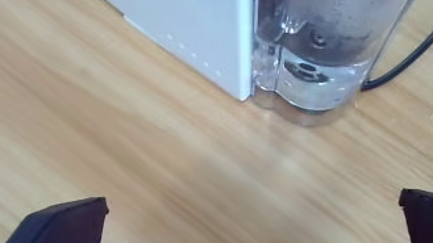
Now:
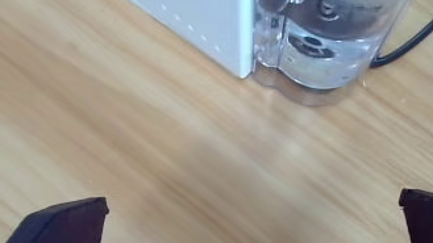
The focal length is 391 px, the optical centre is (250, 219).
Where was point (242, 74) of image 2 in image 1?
[242, 97]
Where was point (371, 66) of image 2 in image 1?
[362, 89]
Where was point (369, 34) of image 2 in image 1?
[358, 61]
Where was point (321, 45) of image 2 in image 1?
[315, 70]
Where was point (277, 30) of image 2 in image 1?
[273, 57]
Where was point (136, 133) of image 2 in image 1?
[142, 152]
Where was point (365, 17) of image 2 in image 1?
[352, 46]
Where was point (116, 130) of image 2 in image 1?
[123, 149]
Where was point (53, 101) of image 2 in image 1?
[65, 123]
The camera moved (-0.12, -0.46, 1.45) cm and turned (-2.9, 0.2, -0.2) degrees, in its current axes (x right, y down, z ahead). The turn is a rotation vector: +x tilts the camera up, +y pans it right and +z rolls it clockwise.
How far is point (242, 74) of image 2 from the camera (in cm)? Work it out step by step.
In image 1: (242, 97)
Lens distortion: small
Without the rotation = (242, 97) rotated by (2.9, -0.2, 0.2) degrees = (241, 75)
Disparity in x = 241 − 242 = -1 px, too small to triangulate
Estimated depth ≈ 27.8 cm
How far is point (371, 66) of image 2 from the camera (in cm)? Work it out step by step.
In image 1: (362, 89)
Lens distortion: small
Without the rotation = (362, 89) rotated by (2.9, -0.2, 0.2) degrees = (363, 67)
Disparity in x = 363 − 371 = -8 px, too small to triangulate
Estimated depth ≈ 28.6 cm
